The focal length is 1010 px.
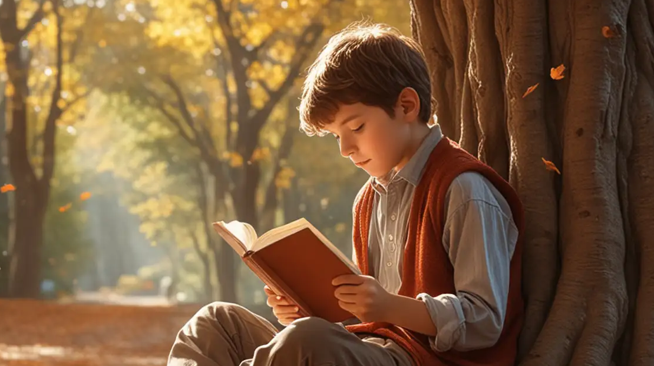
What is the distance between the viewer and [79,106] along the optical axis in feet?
84.5

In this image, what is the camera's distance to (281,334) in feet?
9.34

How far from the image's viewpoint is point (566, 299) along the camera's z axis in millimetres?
3413

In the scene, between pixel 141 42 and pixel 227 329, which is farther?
pixel 141 42

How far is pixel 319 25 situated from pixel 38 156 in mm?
14374

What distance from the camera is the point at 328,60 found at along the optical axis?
334 centimetres

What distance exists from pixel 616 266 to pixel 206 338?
1416 millimetres

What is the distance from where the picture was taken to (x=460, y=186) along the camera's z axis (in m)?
3.17

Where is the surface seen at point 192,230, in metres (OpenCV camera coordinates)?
(-4.93, 1.73, 36.56)

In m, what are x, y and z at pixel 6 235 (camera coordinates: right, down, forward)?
(-7.64, 1.24, 23.56)

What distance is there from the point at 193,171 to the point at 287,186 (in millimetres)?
7061

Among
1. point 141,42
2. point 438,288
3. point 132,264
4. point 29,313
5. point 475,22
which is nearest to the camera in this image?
point 438,288

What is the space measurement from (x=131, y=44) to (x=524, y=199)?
63.0 feet

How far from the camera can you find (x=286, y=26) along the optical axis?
16.5m

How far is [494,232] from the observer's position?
3140 millimetres

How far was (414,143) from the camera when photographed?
339 cm

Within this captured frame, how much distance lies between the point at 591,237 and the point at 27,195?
17.2 meters

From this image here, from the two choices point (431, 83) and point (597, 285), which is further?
point (431, 83)

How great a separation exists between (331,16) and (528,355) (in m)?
13.3

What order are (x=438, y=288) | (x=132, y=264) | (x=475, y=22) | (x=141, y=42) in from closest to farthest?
(x=438, y=288) → (x=475, y=22) → (x=141, y=42) → (x=132, y=264)

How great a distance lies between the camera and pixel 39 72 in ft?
81.8

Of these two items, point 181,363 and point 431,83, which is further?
point 431,83

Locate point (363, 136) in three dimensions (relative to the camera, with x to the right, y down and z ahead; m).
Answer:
(0.12, -0.15, 3.35)
